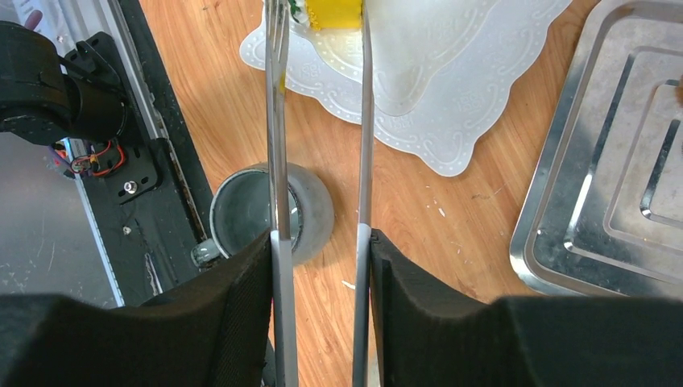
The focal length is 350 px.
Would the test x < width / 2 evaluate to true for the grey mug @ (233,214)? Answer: Yes.
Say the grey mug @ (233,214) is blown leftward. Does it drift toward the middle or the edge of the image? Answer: The edge.
